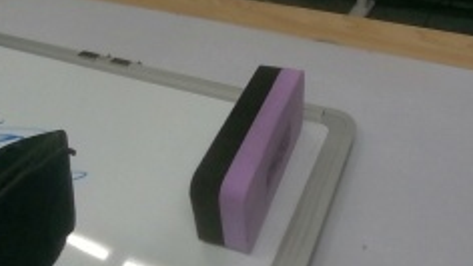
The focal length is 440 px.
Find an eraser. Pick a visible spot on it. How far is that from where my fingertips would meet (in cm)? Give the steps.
Where the fingertips would meet: pixel (274, 149), depth ≈ 11.2 cm
Eraser: pixel (239, 173), depth ≈ 20.3 cm
Ahead = object depth - fingertip depth = 20.3 - 11.2 = 9.1 cm
Right of the fingertips ≈ -0.9 cm
Down from the fingertips ≈ 1.7 cm
Total distance = sqrt(ahead^2 + right^2 + down^2) = sqrt(9.1^2 + (-0.9)^2 + 1.7^2) = 9.3 cm
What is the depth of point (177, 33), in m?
0.427
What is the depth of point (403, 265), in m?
0.230
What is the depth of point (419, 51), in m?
0.420
